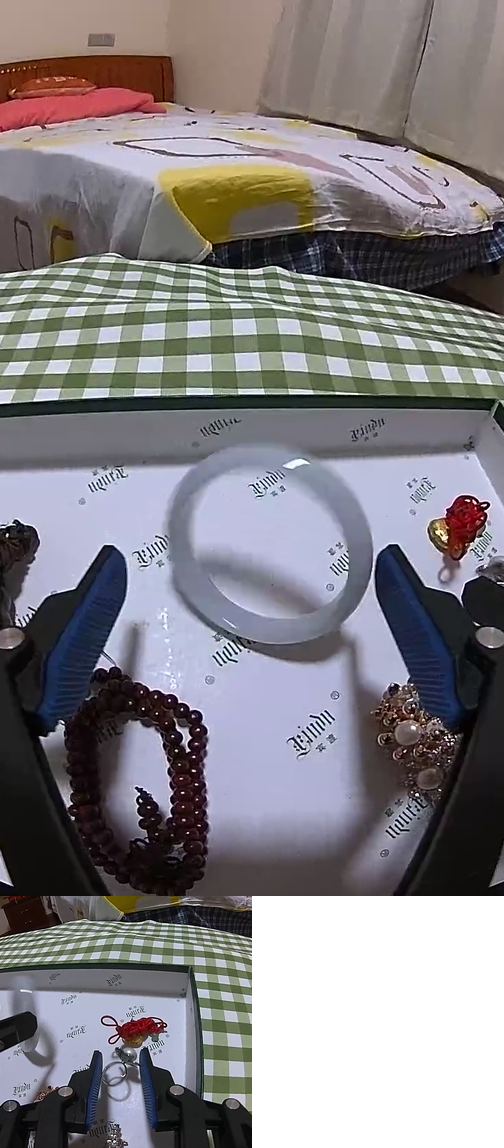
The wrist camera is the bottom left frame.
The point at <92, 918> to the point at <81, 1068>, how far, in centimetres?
Just about 41.8 cm.
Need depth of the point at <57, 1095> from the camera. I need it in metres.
Roughly 0.074 m from the viewpoint.
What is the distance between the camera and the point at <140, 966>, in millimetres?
The camera is 171 mm from the point at <140, 966>.
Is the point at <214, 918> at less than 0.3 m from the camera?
no
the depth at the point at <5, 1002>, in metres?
It's roughly 0.211 m from the lens.
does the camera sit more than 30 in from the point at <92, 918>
no
